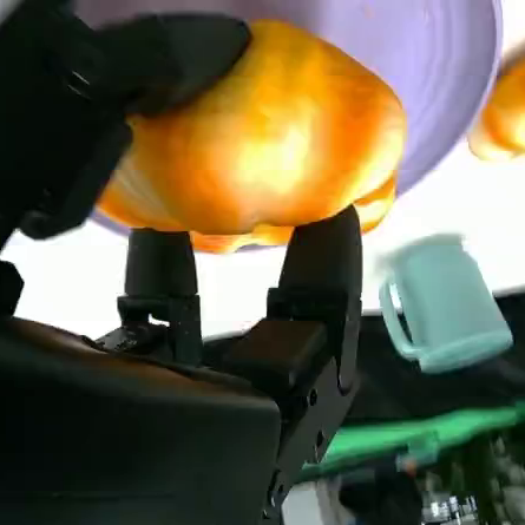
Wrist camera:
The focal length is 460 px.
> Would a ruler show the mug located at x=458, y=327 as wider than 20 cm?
no
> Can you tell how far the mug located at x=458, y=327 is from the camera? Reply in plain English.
Maybe 35.7 cm.
